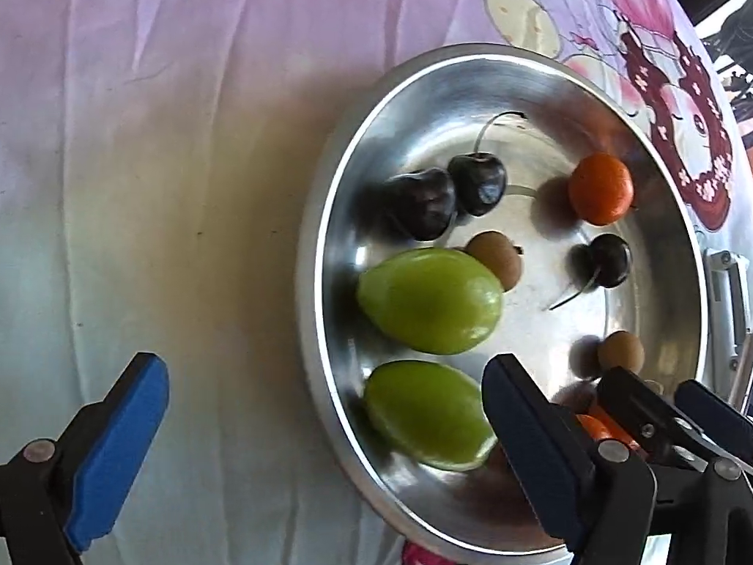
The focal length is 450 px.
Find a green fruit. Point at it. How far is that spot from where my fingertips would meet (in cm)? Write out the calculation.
Where the fingertips would meet: pixel (321, 355), depth ≈ 13.1 cm
Green fruit: pixel (432, 298), depth ≈ 14.9 cm
Forward = object depth − fingertip depth = 14.9 − 13.1 = 1.8 cm
Right of the fingertips ≈ 3.8 cm
Down from the fingertips ≈ -1.4 cm
Straight-line distance = √(forward² + right² + down²) = √(1.8² + 3.8² + (-1.4)²) = 4.4 cm
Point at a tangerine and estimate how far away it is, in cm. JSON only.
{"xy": [599, 182], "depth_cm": 18.9}
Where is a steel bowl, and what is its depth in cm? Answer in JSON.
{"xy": [428, 110], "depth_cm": 18.6}
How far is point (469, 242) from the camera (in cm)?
17.7
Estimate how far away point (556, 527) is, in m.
0.063
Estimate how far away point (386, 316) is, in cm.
15.6
